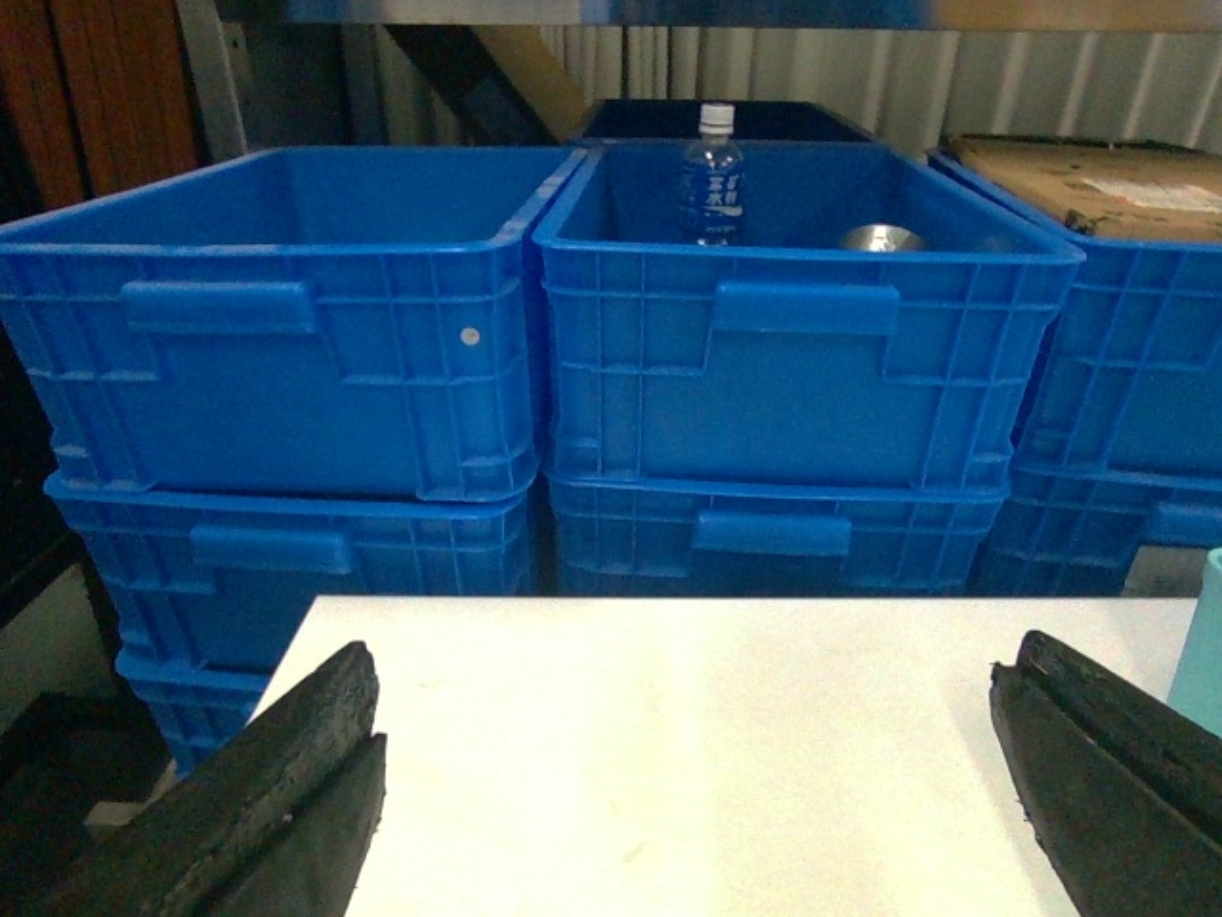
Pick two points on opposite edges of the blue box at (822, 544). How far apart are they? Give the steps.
Actual span ≈ 29.3 cm
Endpoints: (557, 533), (975, 551)
Span in the image = √((975 - 557)² + (551 - 533)²) = 418 px
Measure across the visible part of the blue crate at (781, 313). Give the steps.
Actual span ≈ 29.3 cm
Endpoints: (553, 310), (1051, 318)
Span in the image = √((1051 - 553)² + (318 - 310)²) = 498 px
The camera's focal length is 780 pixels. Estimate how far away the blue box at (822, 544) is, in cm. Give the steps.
Depth = focal length · actual span / span in the image = 780 · 29.3 / 418 = 54.7 cm
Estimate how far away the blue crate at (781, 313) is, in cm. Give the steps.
Depth = focal length · actual span / span in the image = 780 · 29.3 / 498 = 45.9 cm
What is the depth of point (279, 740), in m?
0.082
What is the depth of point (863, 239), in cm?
63.7
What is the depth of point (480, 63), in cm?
116.6
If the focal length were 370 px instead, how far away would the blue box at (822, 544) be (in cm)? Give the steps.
Depth = focal length · actual span / span in the image = 370 · 29.3 / 418 = 25.9 cm
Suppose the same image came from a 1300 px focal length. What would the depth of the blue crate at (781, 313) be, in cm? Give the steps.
Depth = focal length · actual span / span in the image = 1300 · 29.3 / 498 = 76.5 cm
